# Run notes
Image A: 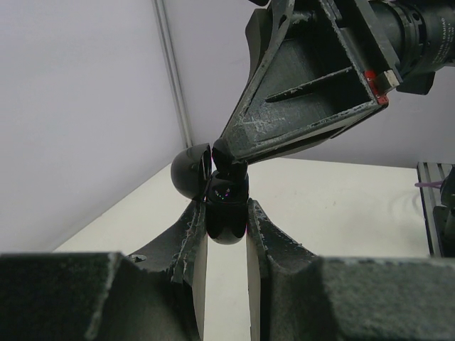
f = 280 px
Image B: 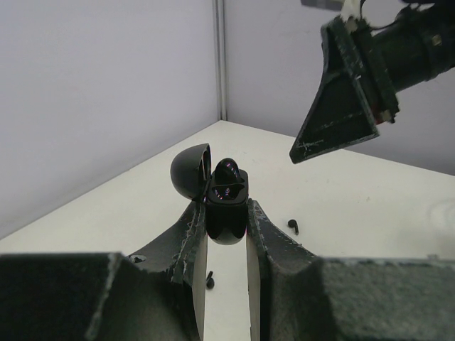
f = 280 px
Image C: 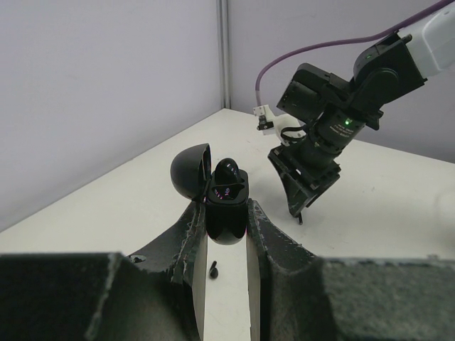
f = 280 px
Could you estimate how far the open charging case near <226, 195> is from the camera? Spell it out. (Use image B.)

Five inches.

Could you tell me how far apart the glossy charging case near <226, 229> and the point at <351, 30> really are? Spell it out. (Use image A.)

Five inches.

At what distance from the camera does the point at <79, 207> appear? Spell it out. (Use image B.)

Twenty-three inches.

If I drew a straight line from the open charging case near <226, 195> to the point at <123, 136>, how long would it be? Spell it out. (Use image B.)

Twenty-five inches.

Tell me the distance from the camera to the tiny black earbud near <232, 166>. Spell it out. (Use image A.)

Five inches.

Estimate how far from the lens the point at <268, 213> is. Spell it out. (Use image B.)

Twenty-two inches.

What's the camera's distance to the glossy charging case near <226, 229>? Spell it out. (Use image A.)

Five inches.

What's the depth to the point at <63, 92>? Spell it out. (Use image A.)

Twenty-four inches.

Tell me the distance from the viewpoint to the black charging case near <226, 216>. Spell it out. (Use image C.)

Five inches.

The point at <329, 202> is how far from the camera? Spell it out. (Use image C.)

Twenty-two inches.

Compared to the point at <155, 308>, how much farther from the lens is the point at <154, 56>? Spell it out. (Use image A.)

Thirty-one inches.

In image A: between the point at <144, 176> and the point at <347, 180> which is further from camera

The point at <144, 176>.

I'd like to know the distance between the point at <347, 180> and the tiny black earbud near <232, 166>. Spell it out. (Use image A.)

Twenty-five inches.

